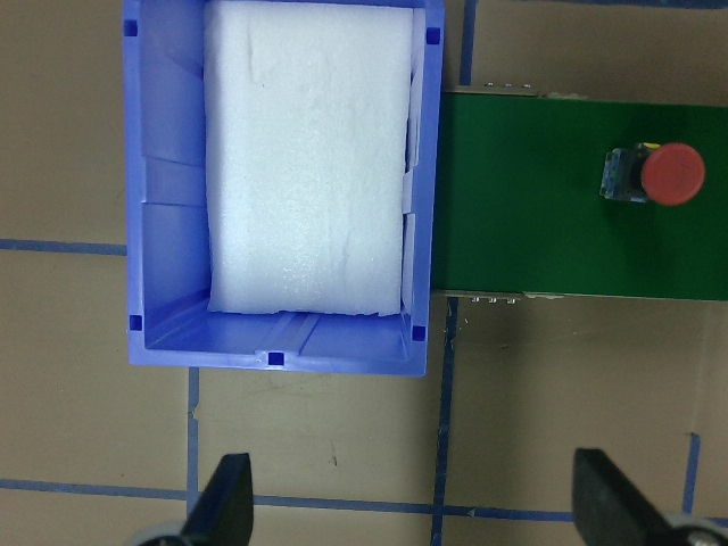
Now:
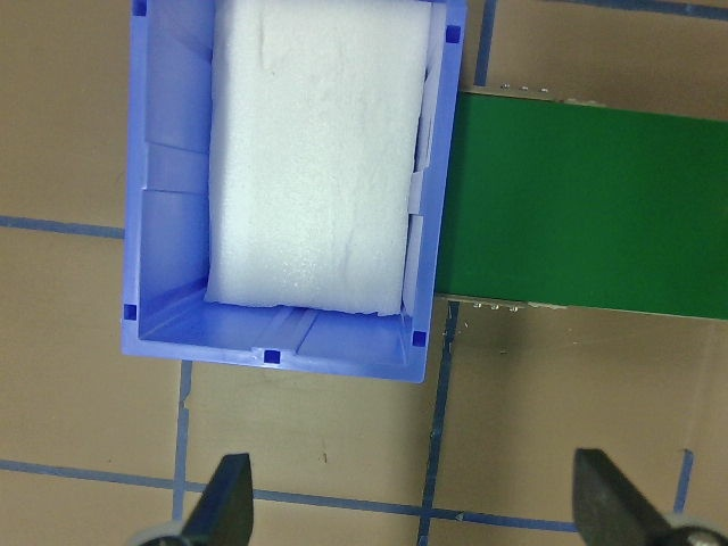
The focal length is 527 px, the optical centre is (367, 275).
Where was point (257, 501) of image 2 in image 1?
[270, 507]
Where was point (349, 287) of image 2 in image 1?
[349, 289]
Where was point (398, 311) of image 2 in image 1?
[398, 310]
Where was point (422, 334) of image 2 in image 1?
[421, 329]
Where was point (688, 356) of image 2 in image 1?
[688, 340]
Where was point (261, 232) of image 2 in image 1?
[259, 240]
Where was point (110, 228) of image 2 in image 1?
[112, 245]
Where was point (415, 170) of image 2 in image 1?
[406, 170]
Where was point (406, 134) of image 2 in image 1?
[396, 137]
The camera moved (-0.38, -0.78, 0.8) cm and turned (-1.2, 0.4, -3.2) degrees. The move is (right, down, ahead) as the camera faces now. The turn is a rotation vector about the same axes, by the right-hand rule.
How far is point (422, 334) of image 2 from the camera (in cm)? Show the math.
Same point in image 1: (421, 329)
Lens distortion: small
Without the rotation = (421, 329) rotated by (1.2, -0.4, 3.2) degrees = (414, 321)
Shift in y = 321 - 334 = -13 px
Pixels from centre = 321 - 275 = 46 px
Depth = (focal length * move down - pixels from centre * move ahead) / shift = (527 * (-0.78) - 46 * 0.8) / (-13) = (-411.06 - 36.8) / (-13) = -447.86 / (-13) = 34.5 cm
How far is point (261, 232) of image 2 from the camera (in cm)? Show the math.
Same point in image 1: (259, 240)
Lens distortion: small
Without the rotation = (259, 240) rotated by (1.2, -0.4, 3.2) degrees = (257, 223)
Shift in y = 223 - 232 = -9 px, too small to triangulate
Depth by eye: about 43.8 cm
